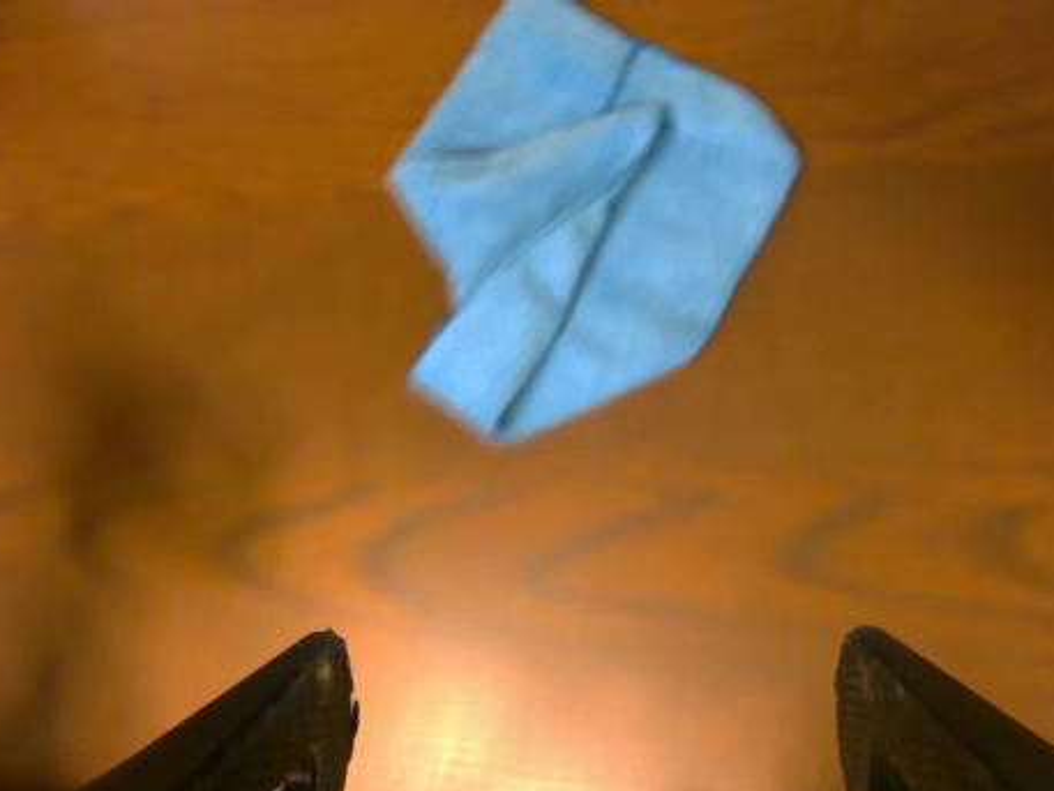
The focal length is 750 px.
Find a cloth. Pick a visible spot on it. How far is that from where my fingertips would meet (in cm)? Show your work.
Where the fingertips would meet: pixel (581, 686), depth ≈ 9.5 cm
Cloth: pixel (593, 174), depth ≈ 41.7 cm
Ahead = object depth − fingertip depth = 41.7 − 9.5 = 32.2 cm
Right of the fingertips ≈ 0.6 cm
Down from the fingertips ≈ -16.8 cm
Distance = √(ahead² + right² + down²) = √(32.2² + 0.6² + (-16.8)²) = 36.3 cm
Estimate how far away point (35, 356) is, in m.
0.50
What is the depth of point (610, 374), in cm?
41.7
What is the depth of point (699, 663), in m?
0.39
